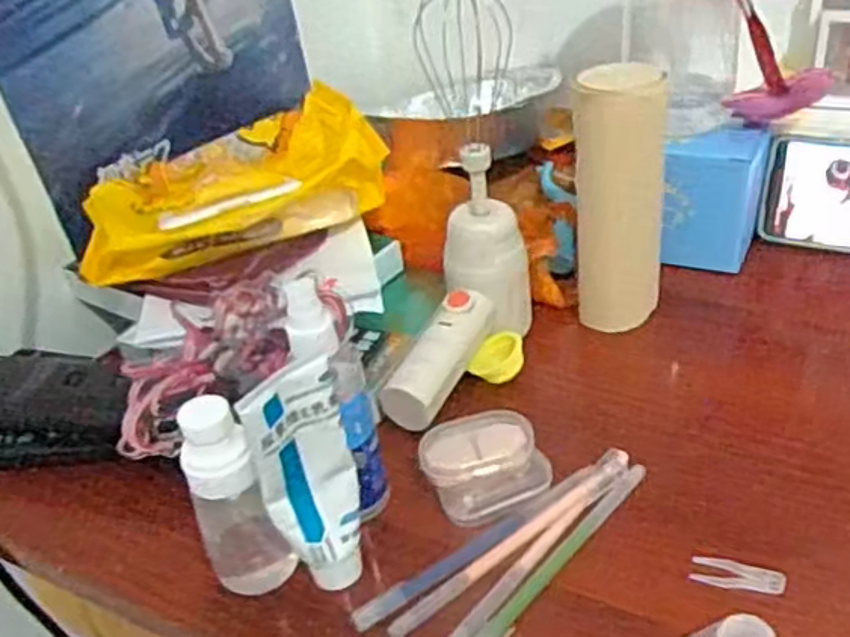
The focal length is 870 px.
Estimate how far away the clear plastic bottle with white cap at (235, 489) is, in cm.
40.5
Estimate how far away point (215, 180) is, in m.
0.58
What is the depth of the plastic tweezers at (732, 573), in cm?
41.9
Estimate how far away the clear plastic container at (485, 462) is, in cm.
46.6
